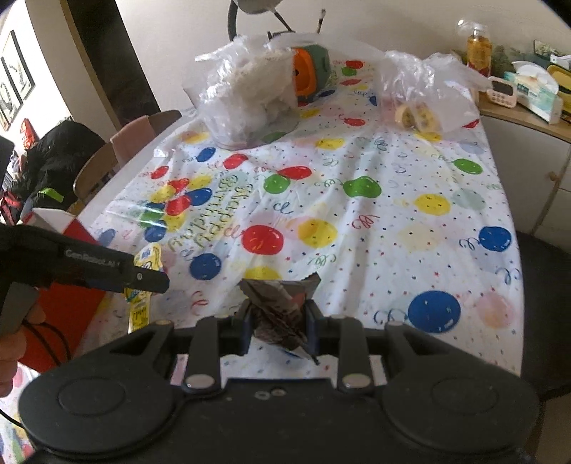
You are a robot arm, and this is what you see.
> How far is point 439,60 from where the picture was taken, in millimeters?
Point 439,60 sits about 269 mm away.
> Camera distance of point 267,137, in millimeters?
Somewhere near 447 mm.
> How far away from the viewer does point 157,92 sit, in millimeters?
About 1045 mm.
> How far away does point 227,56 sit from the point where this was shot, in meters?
Estimated at 0.382 m.
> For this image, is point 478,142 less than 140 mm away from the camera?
no
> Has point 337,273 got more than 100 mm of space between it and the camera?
yes
